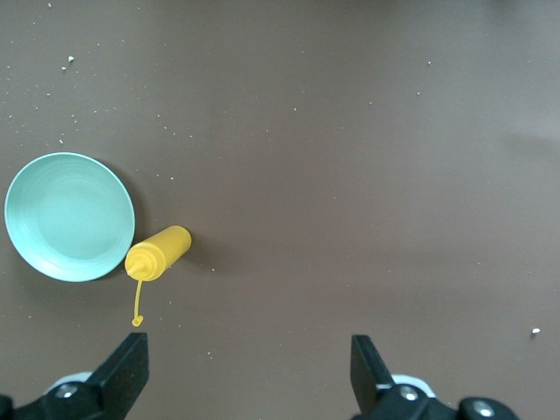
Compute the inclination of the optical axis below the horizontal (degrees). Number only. 83
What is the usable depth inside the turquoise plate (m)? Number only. 0.021
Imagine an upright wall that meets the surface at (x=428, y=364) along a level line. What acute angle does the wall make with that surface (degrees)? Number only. 90
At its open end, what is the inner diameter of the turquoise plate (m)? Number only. 0.186
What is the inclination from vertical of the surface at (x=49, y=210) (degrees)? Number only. 88
